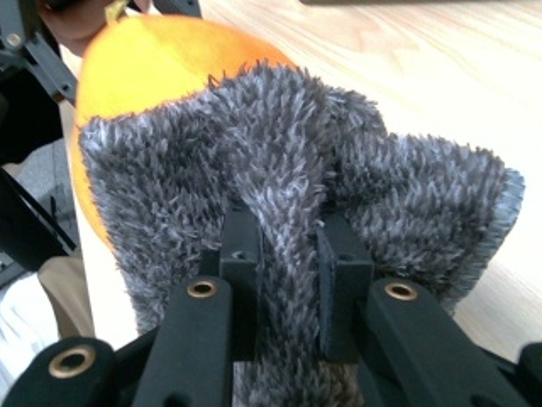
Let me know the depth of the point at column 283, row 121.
8.0cm

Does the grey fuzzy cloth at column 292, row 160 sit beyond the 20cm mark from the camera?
Nope

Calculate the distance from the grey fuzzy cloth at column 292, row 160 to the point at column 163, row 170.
2.9cm

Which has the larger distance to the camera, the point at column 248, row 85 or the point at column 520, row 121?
The point at column 520, row 121

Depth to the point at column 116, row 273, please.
21.7cm

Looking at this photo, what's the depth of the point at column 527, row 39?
21.9cm

